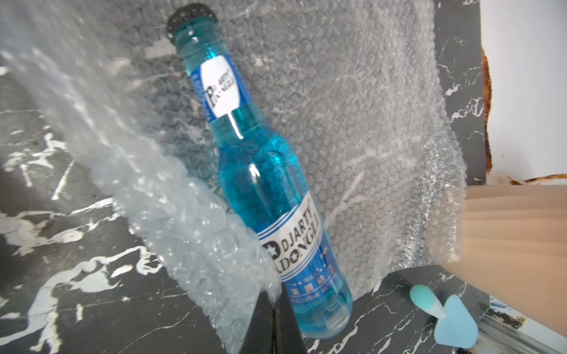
[request] Now determine: point (298, 96) or the blue bottle seen at (269, 189), which is farther from the camera?
[reply] point (298, 96)
[request] Point (502, 78) or point (429, 121), farther from camera?
[reply] point (502, 78)
[request] What is the distance between the camera and point (223, 97) in mm? A rough figure will do.
[reply] 101
